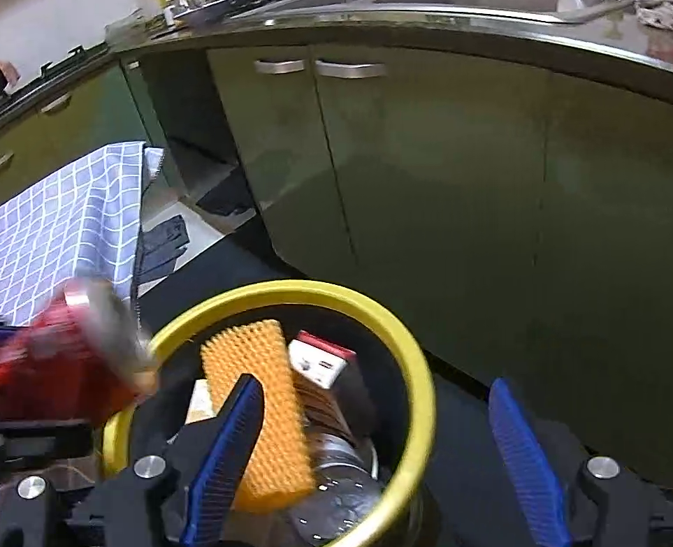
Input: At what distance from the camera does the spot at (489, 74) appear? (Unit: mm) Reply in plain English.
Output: The z-distance from the camera to the spot at (489, 74) is 421 millimeters.
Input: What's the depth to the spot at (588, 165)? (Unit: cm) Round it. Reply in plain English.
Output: From where the picture was taken, the spot at (588, 165) is about 39 centimeters away.
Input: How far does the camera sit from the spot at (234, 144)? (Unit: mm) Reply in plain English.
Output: The camera sees the spot at (234, 144) at a depth of 1058 millimeters.
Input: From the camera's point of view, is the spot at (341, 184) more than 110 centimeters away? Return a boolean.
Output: False
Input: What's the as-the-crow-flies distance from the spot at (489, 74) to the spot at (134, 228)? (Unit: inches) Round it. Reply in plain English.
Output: distance from the spot at (489, 74) to the spot at (134, 228) is roughly 17 inches
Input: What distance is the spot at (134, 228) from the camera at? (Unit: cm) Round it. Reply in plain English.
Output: The spot at (134, 228) sits 44 centimeters from the camera.
